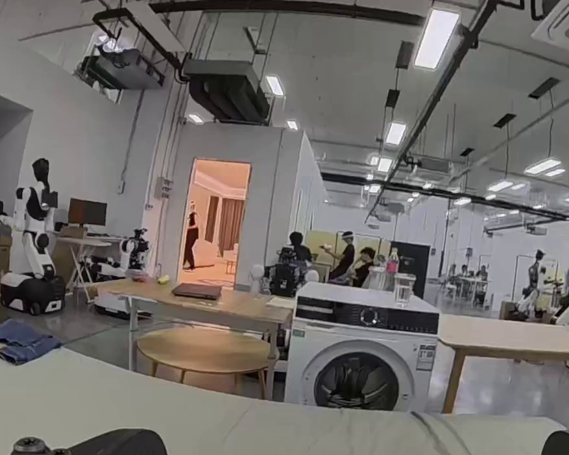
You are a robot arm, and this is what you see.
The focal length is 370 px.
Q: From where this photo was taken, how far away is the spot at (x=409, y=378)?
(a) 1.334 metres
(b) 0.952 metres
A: a
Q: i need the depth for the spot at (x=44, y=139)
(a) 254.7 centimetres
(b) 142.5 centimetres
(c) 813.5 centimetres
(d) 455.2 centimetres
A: d
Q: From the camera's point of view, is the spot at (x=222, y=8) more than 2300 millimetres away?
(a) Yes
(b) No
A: a
